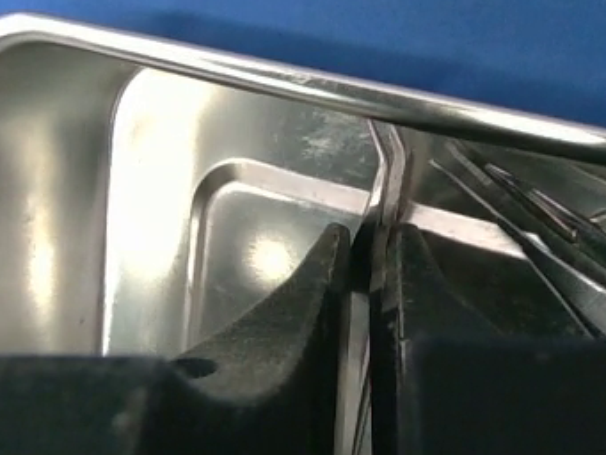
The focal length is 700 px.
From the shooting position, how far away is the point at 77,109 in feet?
0.55

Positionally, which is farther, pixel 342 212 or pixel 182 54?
pixel 342 212

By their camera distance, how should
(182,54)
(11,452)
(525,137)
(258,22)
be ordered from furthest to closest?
1. (258,22)
2. (182,54)
3. (525,137)
4. (11,452)

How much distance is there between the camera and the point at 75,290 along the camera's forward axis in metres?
0.19

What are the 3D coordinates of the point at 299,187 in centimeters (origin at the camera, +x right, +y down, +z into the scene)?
(-0.1, -0.9, 16.1)

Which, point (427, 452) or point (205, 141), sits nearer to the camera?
point (427, 452)

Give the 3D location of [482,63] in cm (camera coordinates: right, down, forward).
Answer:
(3.6, -3.3, 13.5)

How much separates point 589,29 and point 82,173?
0.397 feet

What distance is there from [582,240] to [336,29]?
0.07 metres

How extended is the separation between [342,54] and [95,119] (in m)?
0.06

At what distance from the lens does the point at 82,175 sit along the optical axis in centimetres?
17.7

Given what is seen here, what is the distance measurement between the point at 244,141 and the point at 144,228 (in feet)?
0.12

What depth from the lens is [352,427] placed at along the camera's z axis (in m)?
0.17

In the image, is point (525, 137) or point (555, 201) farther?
point (555, 201)

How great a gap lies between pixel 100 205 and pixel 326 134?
0.213ft

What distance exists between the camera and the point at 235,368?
0.07 metres

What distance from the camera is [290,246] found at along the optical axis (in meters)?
0.17

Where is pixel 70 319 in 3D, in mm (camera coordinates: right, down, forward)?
(-58, 22, 189)

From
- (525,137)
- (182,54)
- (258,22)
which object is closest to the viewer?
(525,137)

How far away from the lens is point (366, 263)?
147mm

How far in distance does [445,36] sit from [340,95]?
3.3 cm

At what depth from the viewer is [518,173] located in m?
0.14

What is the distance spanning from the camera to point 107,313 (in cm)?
19.7
